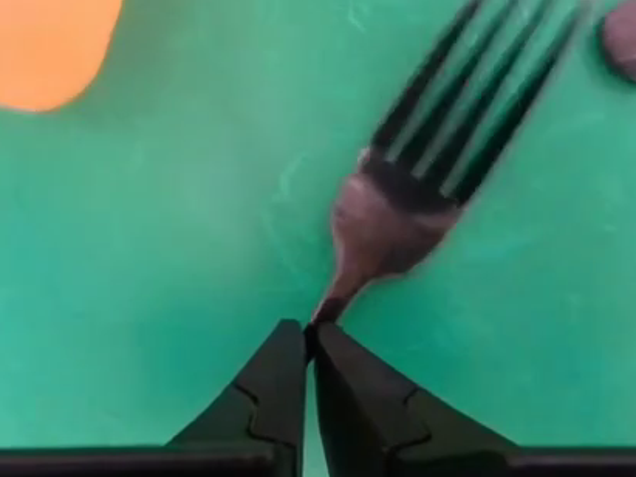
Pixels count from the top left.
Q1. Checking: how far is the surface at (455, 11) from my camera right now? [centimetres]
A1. ~11.2 cm

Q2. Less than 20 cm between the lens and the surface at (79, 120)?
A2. Yes

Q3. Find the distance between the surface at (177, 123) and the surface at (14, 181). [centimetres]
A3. ~4.3 cm

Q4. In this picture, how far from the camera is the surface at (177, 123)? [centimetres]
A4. ~11.3 cm

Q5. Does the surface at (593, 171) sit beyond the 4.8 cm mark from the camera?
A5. Yes

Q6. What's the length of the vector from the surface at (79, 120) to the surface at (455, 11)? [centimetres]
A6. ~8.8 cm

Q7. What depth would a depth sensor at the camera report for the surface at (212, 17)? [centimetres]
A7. ~11.4 cm

